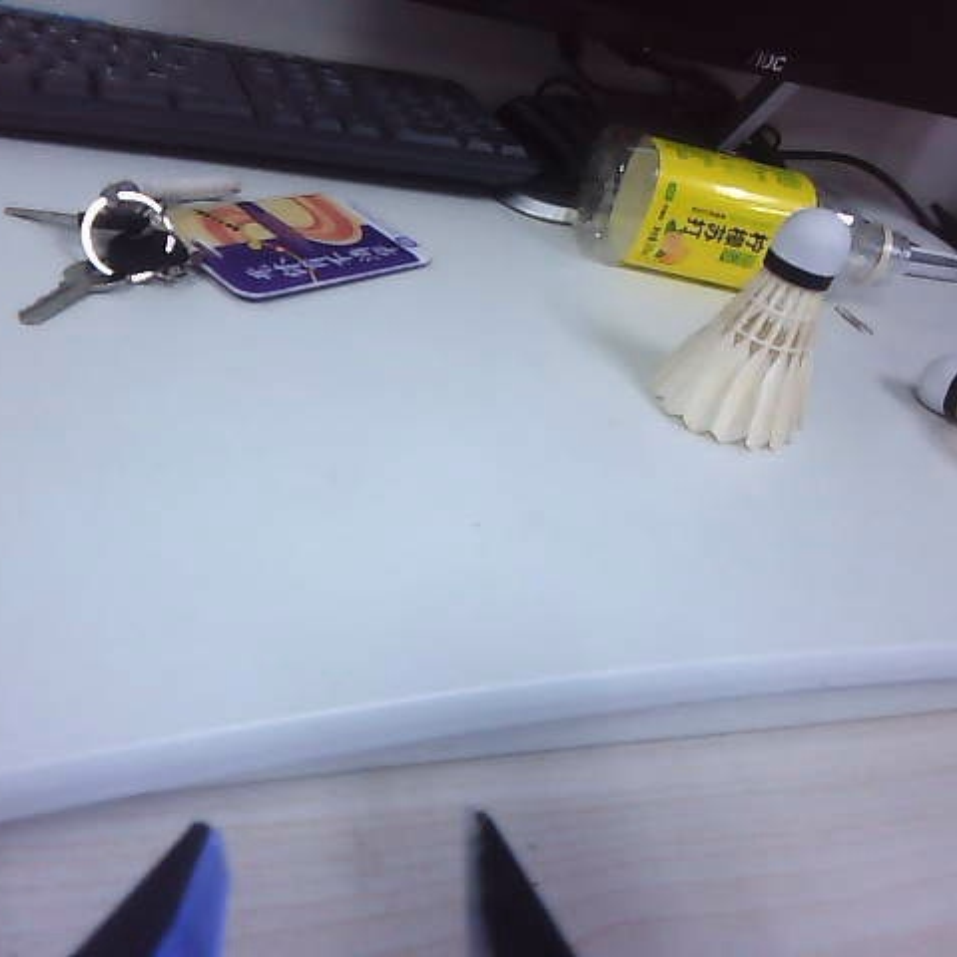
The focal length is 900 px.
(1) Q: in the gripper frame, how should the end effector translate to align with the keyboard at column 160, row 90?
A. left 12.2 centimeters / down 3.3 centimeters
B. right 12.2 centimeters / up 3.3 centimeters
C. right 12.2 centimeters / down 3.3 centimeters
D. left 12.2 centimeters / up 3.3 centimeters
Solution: D. left 12.2 centimeters / up 3.3 centimeters
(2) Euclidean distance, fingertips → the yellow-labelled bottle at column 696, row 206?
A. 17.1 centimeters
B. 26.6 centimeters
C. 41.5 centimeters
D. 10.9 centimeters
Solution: C. 41.5 centimeters
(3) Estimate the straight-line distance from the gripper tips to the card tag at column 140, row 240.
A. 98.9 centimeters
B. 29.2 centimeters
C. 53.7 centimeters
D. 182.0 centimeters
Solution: B. 29.2 centimeters
